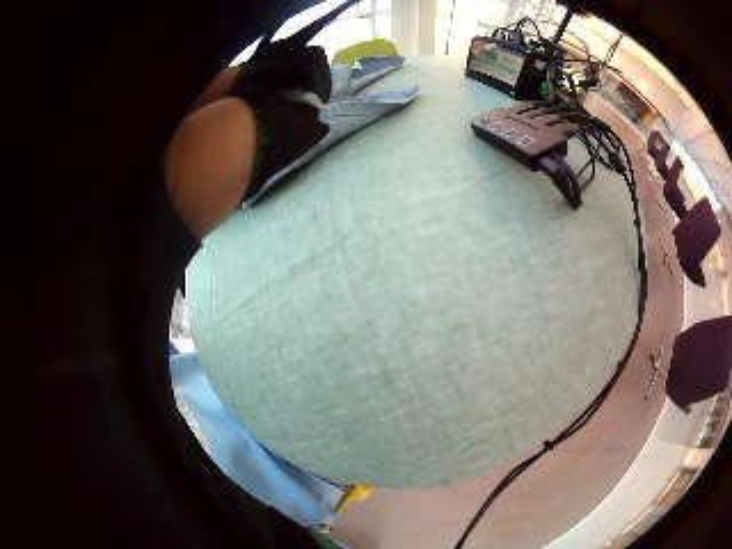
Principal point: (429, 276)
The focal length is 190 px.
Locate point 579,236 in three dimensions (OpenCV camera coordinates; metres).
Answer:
(0.128, -0.034, 0.123)

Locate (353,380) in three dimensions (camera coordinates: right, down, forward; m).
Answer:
(-0.049, 0.068, 0.103)

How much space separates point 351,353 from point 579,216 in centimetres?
21.4

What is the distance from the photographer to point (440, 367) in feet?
0.35

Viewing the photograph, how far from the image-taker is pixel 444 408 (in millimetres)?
99

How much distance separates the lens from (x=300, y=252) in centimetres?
12.2

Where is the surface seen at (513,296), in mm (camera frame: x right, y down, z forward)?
(55, 13, 113)

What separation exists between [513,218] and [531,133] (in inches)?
2.97

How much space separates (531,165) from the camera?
110 mm

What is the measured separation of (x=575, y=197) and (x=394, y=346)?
18.4cm

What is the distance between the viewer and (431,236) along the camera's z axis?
0.402 ft

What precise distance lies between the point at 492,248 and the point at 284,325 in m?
0.16

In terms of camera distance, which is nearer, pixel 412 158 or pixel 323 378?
pixel 323 378

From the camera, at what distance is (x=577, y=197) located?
11.9 centimetres

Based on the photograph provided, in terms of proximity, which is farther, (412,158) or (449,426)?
(412,158)

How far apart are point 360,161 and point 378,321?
139 millimetres

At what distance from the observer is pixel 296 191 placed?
0.451ft

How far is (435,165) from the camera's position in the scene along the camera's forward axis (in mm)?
137

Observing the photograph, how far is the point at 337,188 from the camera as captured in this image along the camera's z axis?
134 mm

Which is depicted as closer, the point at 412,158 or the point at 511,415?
the point at 511,415

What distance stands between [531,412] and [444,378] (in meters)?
0.07
